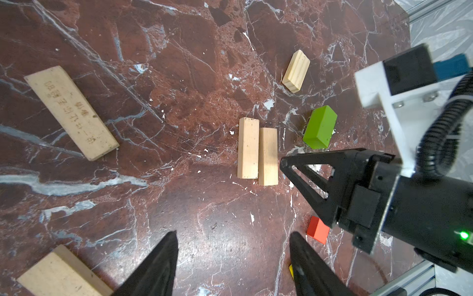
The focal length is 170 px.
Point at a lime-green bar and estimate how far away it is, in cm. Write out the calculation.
Pixel: (319, 126)
Edge pixels: (308, 122), (332, 131)
Size in pixels = sqrt((332 - 308)^2 + (131 - 122)^2) = 26 px
Real size: about 4.1 cm
Distance from the camera = focal length * real size / size in pixels = 170 * 4.1 / 26 = 26.8 cm
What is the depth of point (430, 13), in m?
0.528
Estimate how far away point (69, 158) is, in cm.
15.1
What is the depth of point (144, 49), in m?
0.183
